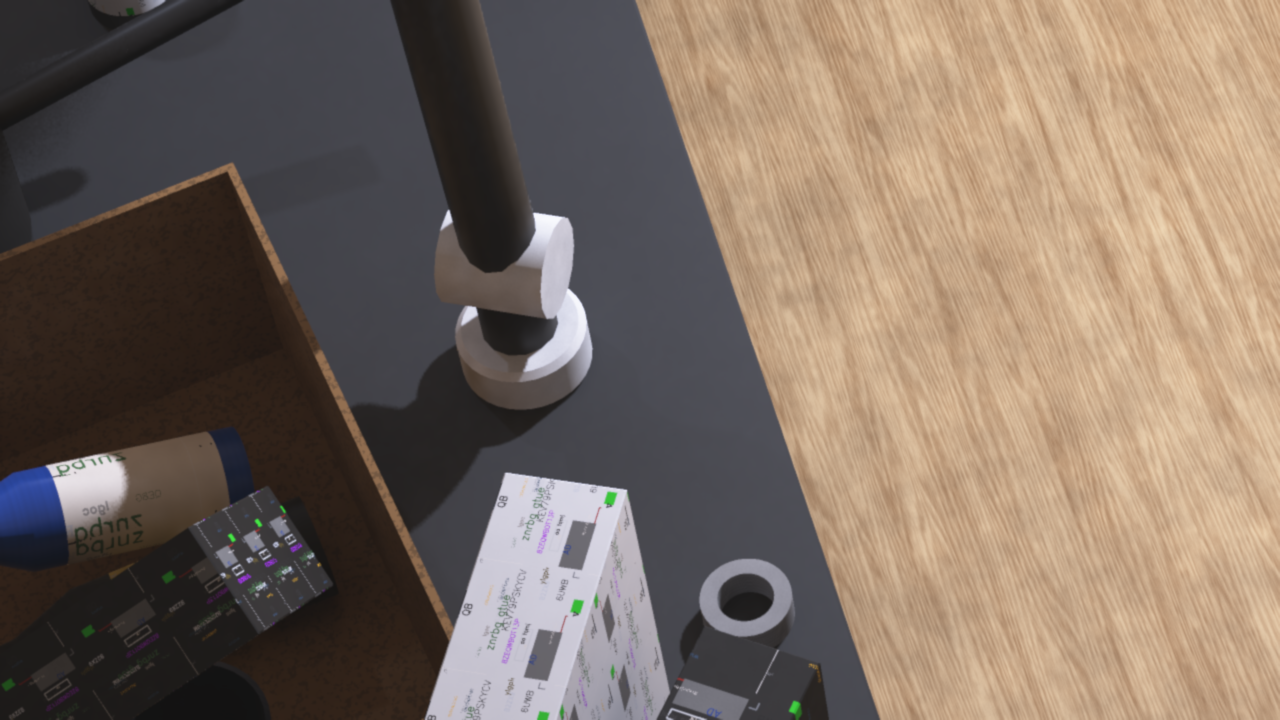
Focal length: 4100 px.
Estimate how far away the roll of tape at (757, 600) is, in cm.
233.1
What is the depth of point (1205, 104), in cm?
327.9
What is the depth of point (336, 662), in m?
2.31
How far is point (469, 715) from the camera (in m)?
1.93
